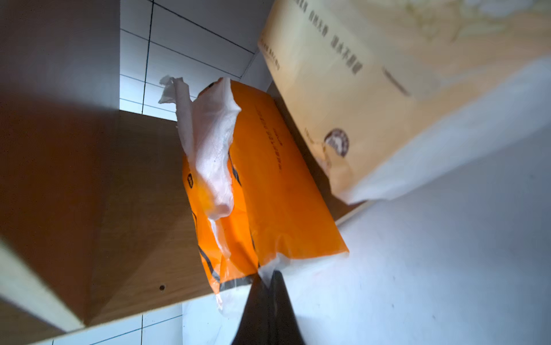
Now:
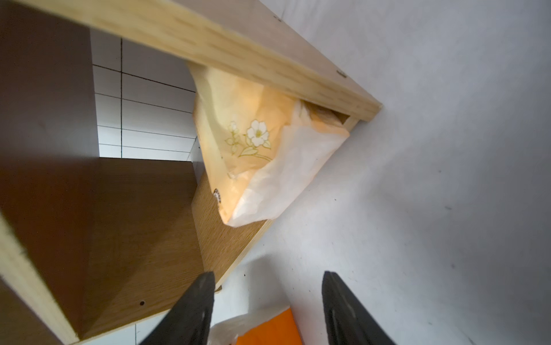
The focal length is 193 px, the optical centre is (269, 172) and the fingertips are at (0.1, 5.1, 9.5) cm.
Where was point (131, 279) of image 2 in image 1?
[149, 257]
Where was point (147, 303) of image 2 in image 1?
[168, 288]
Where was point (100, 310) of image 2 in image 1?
[112, 290]
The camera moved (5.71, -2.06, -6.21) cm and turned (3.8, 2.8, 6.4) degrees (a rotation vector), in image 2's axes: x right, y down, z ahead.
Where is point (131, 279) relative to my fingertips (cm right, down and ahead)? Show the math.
In image 1: (149, 257)
Lens distortion: small
With the camera's turn undone = (149, 257) rotated by (-3.8, -2.8, -6.4) degrees = (143, 290)
Parallax in x = 143 - 131 = 12 px
Pixels from centre = 143 - 269 = -126 px
Depth = (focal length * move right - pixels from centre * move ahead) / parallax = (193 * 5.71 - (-126) * (-6.21)) / 12 = (1102.03 - 782.46) / 12 = 319.57 / 12 = 26.6 cm
Right of the camera: about -19.2 cm
Down from the camera: about 13.8 cm
From the fingertips = (right, down, depth) - fingertips = (-19.2, 13.8, 26.6) - (0.1, 5.1, 9.5) = (-19.3, 8.7, 17.1) cm
Between the fingers? no
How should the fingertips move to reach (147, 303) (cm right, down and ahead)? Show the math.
In image 1: (168, 288)
Lens distortion: small
With the camera's turn undone = (168, 288) rotated by (-3.8, -2.8, -6.4) degrees = (166, 322)
Parallax in x = 166 - 147 = 19 px
Pixels from centre = 166 - 269 = -103 px
Depth = (focal length * move right - pixels from centre * move ahead) / parallax = (193 * 5.71 - (-103) * (-6.21)) / 19 = (1102.03 - 639.63) / 19 = 462.4 / 19 = 24.3 cm
Right of the camera: about -15.4 cm
Down from the camera: about 15.4 cm
From the fingertips = (right, down, depth) - fingertips = (-15.4, 15.4, 24.3) - (0.1, 5.1, 9.5) = (-15.5, 10.3, 14.8) cm
Between the fingers? no
